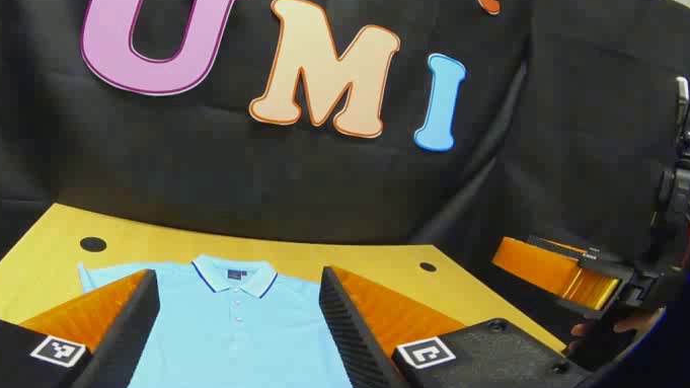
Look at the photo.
Query: If I'm looking through this camera, how far away is the black cloth wall near (225, 171)? I need it in mm.
Result: The distance from the camera to the black cloth wall near (225, 171) is 612 mm.
Query: Depth to the light blue polo shirt near (235, 364), please. I need it in mm.
Result: The light blue polo shirt near (235, 364) sits 384 mm from the camera.
Query: Is the distance from the camera to the wooden table near (53, 252) smaller than the distance from the camera to point (502, 167)?
Result: Yes
